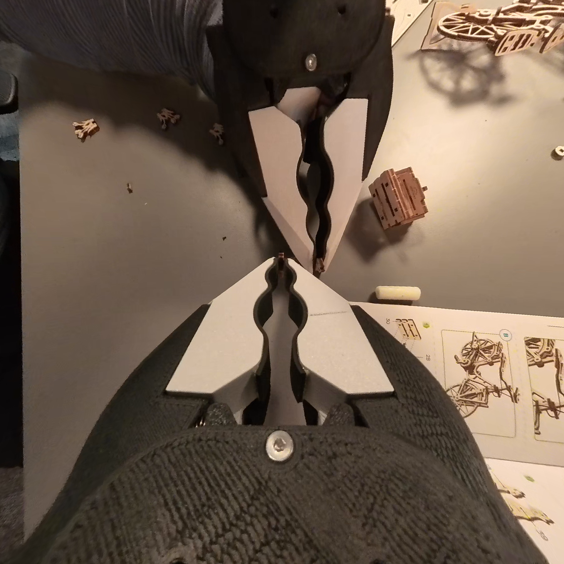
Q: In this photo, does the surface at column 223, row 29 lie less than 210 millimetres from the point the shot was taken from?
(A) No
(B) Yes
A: B
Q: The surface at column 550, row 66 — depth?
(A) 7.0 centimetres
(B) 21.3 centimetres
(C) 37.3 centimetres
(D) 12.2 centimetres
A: B
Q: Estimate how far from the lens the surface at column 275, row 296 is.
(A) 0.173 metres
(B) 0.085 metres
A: A
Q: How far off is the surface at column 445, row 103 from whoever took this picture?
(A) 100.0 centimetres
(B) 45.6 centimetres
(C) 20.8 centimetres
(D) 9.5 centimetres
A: C
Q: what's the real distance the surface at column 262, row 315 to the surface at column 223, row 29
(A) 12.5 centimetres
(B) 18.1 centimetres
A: A
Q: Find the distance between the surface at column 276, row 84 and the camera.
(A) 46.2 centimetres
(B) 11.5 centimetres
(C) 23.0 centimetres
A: B
